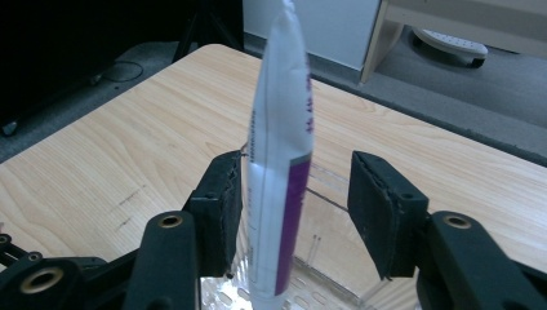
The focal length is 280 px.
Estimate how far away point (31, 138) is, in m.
1.175
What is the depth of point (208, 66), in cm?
42.7
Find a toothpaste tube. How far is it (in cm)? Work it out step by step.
Pixel: (280, 145)
Edges: (249, 155), (310, 155)
Size in the image = 310 - 249 = 61 px
Physical size ≈ 3.2 cm
Depth = focal length * physical size / size in the image = 280 * 3.2 / 61 = 14.7 cm
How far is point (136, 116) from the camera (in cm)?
34.9
